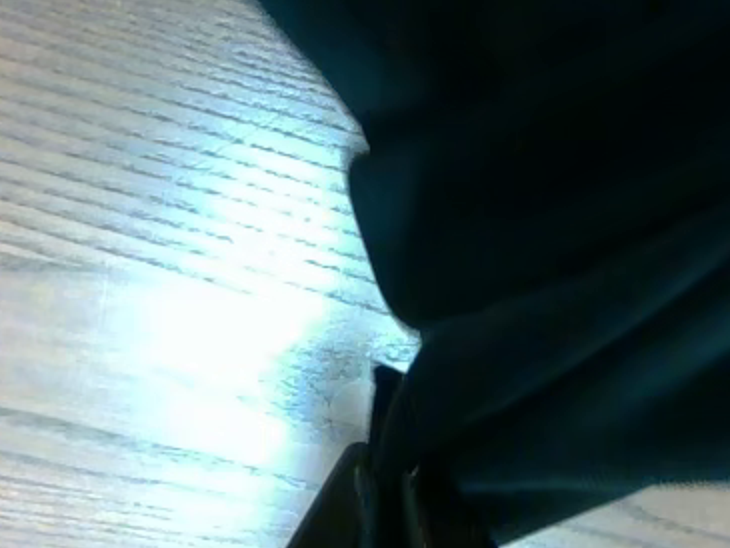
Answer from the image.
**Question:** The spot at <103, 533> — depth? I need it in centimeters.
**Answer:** 26.3 centimeters.

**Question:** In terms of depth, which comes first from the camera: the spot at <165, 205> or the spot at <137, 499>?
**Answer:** The spot at <165, 205>.

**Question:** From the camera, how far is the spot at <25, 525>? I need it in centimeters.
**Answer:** 26.2 centimeters.

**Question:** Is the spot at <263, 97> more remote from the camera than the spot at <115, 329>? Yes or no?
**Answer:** No.

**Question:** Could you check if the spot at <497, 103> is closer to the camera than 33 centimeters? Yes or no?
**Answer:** Yes.

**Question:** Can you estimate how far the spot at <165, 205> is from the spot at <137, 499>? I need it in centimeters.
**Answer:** 12.3 centimeters.

